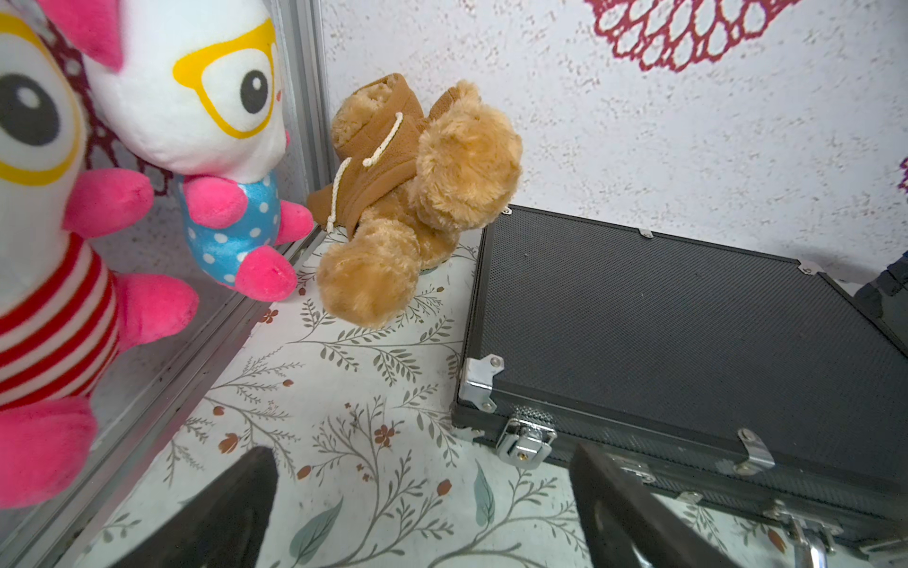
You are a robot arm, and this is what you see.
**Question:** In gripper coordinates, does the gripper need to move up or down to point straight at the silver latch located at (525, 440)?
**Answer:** down

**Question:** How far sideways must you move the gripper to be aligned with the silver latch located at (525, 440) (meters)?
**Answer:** right by 0.051 meters

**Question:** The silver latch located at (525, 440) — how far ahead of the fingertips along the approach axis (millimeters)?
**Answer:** roughly 55 millimeters

